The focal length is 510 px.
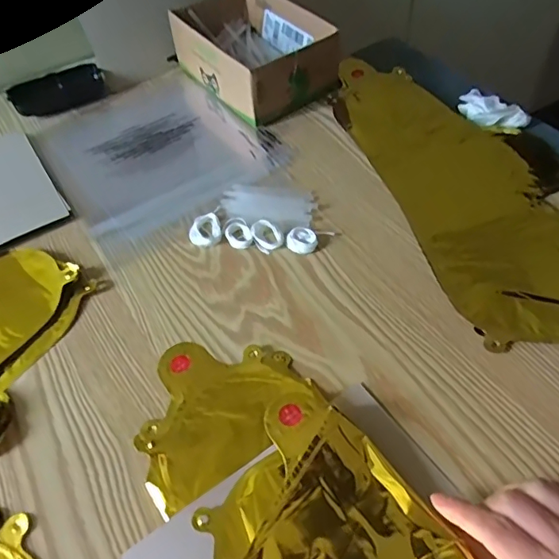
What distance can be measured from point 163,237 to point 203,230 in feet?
0.129

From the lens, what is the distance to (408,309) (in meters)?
0.420

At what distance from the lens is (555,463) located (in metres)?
0.336

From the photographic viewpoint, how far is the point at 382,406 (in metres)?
0.366

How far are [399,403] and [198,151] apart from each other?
36.0 centimetres

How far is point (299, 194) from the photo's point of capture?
1.678ft

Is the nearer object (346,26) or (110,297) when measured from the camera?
(110,297)

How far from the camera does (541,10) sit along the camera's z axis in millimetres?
1352

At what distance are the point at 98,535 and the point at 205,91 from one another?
51.5 centimetres

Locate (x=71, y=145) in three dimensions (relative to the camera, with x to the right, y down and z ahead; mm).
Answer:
(-241, -156, 594)

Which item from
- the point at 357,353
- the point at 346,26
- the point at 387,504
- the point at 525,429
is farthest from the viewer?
the point at 346,26

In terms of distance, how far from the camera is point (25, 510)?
0.341 m

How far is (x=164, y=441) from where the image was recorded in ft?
1.184

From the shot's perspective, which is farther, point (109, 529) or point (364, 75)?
point (364, 75)

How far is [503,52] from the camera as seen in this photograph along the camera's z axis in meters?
1.553

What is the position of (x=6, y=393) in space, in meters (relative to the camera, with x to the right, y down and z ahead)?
(-0.212, 0.088, 0.397)

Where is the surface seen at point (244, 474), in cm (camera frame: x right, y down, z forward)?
(-2.3, 12.8, 33.7)

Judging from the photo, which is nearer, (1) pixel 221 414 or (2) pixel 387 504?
(2) pixel 387 504

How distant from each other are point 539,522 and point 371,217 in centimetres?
29.1

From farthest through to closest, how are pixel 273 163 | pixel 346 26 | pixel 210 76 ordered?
pixel 346 26
pixel 210 76
pixel 273 163

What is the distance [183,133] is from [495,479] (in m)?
0.473

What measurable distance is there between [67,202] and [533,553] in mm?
487

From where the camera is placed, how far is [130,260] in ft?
1.554
